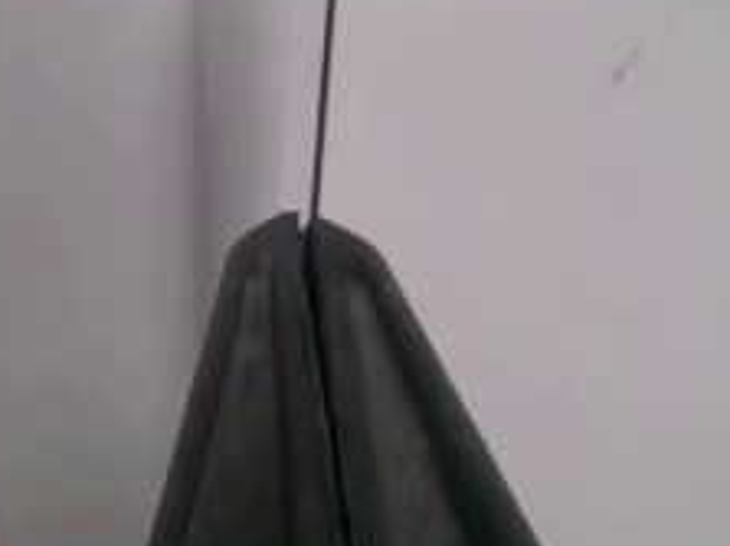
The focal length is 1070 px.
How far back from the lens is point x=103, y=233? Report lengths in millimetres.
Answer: 680 millimetres
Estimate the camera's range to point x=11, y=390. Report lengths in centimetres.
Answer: 75.2 centimetres
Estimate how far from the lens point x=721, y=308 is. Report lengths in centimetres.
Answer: 43.9 centimetres
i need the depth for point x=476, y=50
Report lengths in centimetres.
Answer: 35.3 centimetres
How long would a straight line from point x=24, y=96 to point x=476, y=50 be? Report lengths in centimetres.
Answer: 35.7 centimetres
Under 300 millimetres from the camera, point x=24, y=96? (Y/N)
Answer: N
